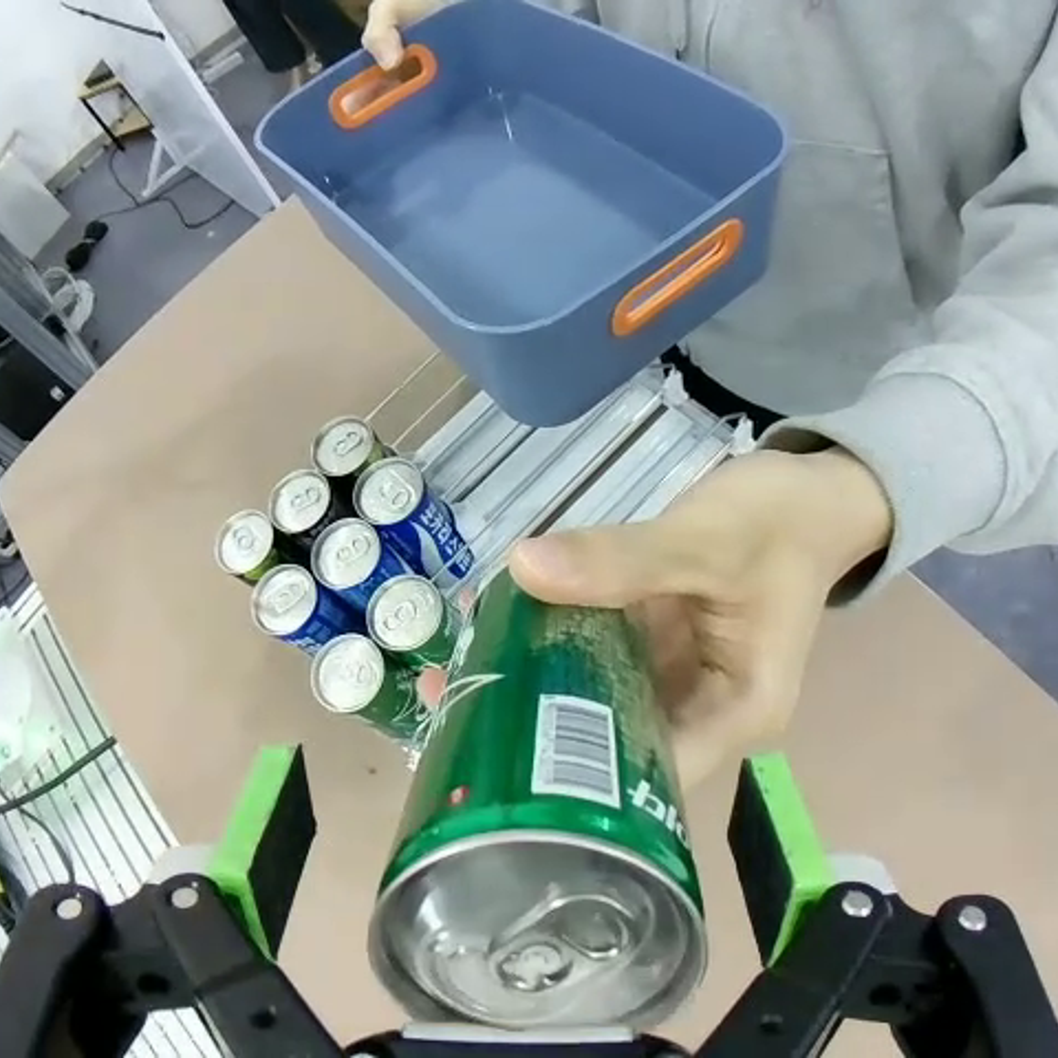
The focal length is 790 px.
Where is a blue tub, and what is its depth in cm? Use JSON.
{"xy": [549, 188], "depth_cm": 46.5}
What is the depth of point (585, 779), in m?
0.13
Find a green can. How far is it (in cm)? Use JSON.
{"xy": [360, 684], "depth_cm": 49.8}
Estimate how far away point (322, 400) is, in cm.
77.5
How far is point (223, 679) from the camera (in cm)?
68.5
